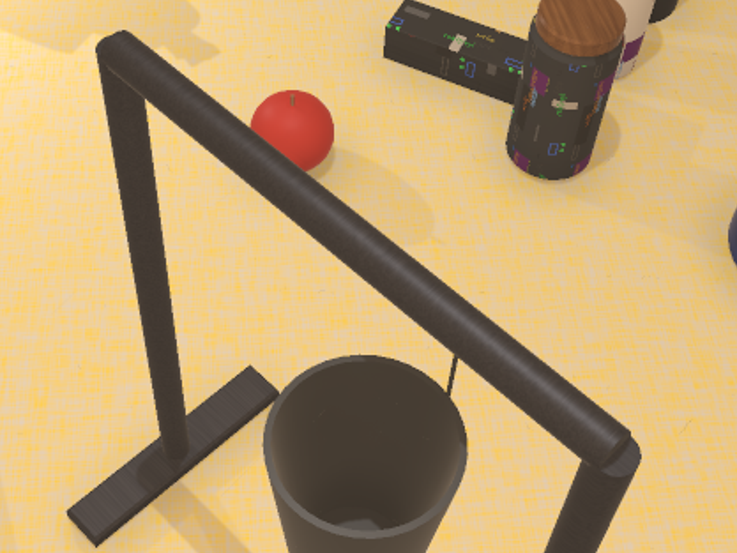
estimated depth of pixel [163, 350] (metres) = 0.70
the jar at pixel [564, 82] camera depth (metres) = 0.89
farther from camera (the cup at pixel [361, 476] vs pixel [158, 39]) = pixel [158, 39]
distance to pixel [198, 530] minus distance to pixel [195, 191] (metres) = -0.17
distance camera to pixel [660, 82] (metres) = 1.06
